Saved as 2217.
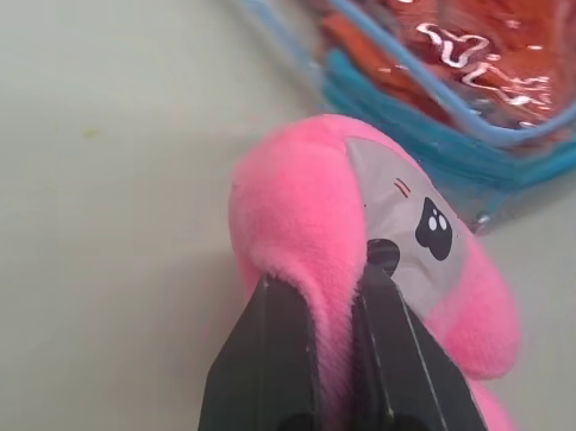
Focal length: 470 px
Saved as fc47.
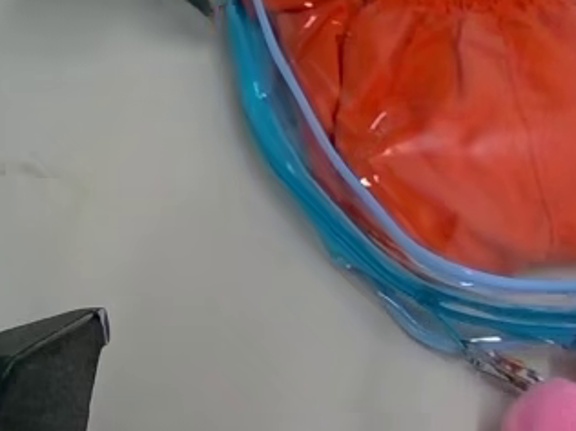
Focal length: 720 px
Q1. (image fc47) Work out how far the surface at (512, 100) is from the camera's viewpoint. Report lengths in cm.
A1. 27 cm.

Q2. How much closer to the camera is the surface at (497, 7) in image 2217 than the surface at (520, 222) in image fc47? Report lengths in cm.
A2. 5 cm.

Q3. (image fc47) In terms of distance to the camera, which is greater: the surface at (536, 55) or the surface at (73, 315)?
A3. The surface at (536, 55).

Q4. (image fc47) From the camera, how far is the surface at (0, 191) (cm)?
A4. 28 cm.

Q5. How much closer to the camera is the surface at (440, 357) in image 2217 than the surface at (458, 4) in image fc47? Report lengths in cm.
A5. 24 cm.

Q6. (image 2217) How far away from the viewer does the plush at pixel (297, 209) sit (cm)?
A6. 8 cm.

